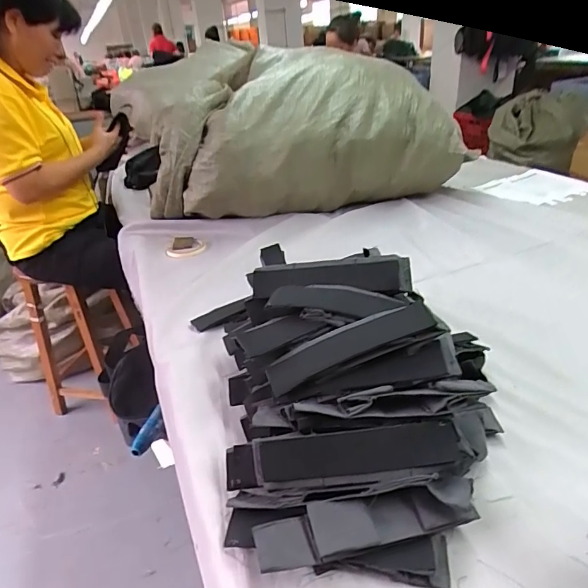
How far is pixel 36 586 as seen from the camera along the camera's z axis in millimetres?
1141

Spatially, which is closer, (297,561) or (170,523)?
(297,561)

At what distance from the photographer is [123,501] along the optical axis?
1.300 m

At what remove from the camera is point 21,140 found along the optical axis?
1143 mm

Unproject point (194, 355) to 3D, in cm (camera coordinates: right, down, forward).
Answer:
(-15.2, 9.3, 67.0)

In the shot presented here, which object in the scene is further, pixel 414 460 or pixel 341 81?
pixel 341 81

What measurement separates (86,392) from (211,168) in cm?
101.1

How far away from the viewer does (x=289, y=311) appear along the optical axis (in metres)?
0.516

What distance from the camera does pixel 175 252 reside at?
3.427 feet

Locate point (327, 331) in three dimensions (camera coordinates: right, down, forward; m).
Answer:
(0.038, 0.042, 0.493)

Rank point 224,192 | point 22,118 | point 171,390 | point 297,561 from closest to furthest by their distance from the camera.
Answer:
point 297,561 → point 171,390 → point 224,192 → point 22,118

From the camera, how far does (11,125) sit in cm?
112.8

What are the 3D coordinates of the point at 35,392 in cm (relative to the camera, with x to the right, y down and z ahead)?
(-104.1, 39.5, 177.7)

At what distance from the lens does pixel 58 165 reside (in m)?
1.208

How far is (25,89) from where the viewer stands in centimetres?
116.0

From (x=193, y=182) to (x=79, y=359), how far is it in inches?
41.23

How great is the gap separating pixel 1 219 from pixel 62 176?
21.3 cm

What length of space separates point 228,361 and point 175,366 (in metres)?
0.089

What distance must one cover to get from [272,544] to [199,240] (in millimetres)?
806

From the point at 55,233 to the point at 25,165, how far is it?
21.7 cm

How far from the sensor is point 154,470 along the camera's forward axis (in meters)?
1.358

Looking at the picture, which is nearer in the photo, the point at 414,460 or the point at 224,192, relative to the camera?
the point at 414,460

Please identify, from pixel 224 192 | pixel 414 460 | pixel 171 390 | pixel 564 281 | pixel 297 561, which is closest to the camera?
pixel 297 561
